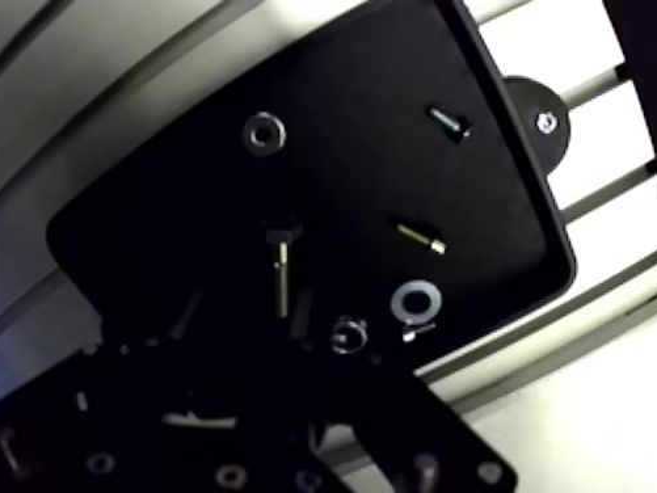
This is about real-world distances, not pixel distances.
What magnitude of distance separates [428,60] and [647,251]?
150 mm

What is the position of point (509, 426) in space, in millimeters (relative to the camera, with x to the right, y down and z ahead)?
(104, 103, 262)

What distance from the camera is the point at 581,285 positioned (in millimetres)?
230

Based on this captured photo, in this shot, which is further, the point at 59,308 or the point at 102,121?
the point at 59,308

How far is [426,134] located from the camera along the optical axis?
0.641ft

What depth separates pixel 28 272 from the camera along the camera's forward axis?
0.229m

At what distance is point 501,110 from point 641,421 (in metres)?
0.226

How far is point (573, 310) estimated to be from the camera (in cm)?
23.8

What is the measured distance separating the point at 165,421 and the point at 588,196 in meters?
0.204

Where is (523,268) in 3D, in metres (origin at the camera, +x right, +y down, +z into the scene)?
(0.090, 0.010, 0.220)

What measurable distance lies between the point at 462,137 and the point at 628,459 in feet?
0.859

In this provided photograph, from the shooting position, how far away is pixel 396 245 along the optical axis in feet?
0.710

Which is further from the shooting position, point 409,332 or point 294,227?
point 409,332

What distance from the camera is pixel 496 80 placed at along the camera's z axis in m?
0.171

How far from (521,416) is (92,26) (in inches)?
11.47

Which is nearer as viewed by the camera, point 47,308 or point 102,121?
point 102,121

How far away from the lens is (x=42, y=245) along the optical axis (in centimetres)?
22.3

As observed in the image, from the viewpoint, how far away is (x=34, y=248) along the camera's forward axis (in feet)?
0.732

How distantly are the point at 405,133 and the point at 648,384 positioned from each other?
211mm

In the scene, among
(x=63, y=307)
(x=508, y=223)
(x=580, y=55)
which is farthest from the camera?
(x=63, y=307)

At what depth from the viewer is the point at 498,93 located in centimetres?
17.5

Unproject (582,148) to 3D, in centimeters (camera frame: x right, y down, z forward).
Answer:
(11.2, -4.4, 20.0)

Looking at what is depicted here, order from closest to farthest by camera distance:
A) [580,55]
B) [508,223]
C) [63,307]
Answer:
[580,55]
[508,223]
[63,307]
